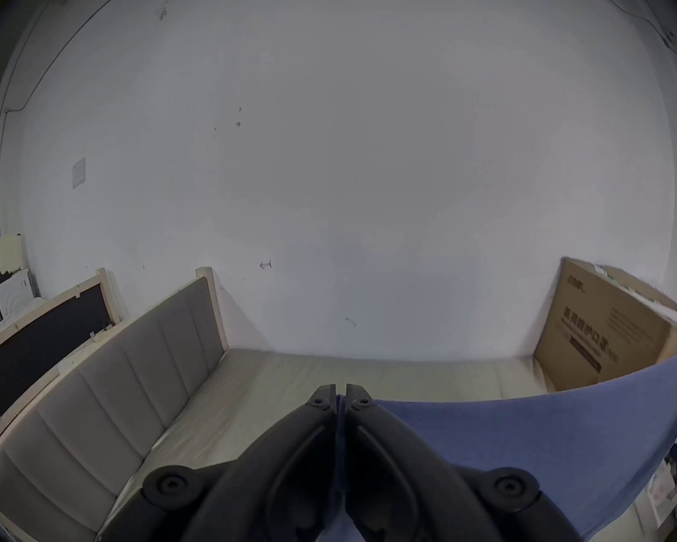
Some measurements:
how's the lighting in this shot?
pretty dim and greyish
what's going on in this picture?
a black gripper is holding up a blue cloth over a beige bed-like surface, with a grey padded headboard on the left, a cardboard box on the right and a plain white wall behind.
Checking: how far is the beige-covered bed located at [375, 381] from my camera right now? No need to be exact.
83 cm
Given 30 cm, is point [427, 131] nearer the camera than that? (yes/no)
No
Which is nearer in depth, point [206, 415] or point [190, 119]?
Point [206, 415]
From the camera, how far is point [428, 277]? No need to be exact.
85 cm
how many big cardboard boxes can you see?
there's just one big cardboard box.
